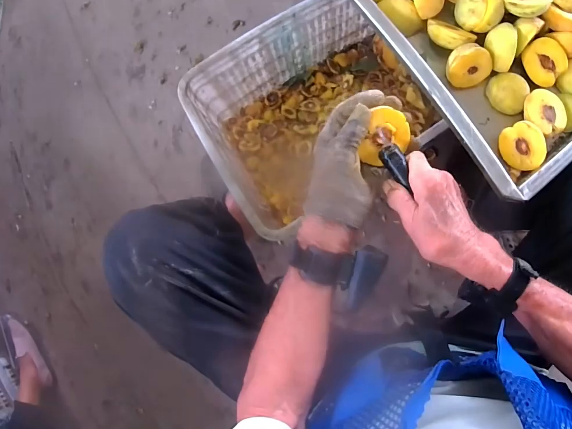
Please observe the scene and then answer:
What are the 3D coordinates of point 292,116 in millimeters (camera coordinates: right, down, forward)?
(11, -229, 821)

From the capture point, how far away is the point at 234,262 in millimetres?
457

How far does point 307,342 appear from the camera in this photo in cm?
36.1

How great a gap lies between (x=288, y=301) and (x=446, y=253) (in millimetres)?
169

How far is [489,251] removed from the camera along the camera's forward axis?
1.029ft

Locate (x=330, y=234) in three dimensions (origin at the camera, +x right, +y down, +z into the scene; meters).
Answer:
(0.046, 0.020, 0.368)

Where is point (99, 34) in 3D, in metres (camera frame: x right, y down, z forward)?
(-0.683, -0.574, 0.994)

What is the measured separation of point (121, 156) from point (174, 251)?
0.660 meters

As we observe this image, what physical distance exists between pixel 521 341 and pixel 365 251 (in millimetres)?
243

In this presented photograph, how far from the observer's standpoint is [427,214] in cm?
33.9

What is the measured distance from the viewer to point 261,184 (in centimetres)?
75.7

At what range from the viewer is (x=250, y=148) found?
0.783 metres

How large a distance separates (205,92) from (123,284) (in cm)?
47.2

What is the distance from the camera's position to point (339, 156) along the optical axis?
358mm

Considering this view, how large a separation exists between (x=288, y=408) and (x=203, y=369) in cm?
11.3

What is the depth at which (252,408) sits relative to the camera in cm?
33.8

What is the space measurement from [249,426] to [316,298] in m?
0.157

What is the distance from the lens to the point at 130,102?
934 millimetres
